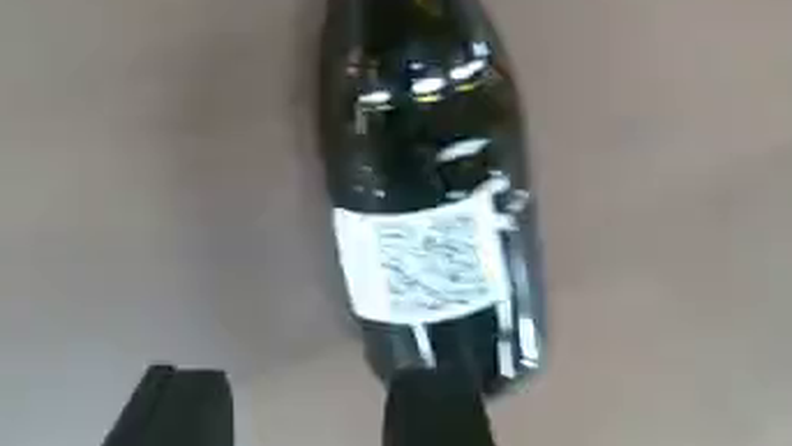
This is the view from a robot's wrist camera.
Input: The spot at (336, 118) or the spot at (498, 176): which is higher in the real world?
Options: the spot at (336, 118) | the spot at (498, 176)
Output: the spot at (498, 176)
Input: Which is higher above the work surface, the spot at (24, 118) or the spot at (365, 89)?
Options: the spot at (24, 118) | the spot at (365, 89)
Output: the spot at (365, 89)
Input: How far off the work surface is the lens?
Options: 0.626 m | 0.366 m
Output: 0.366 m
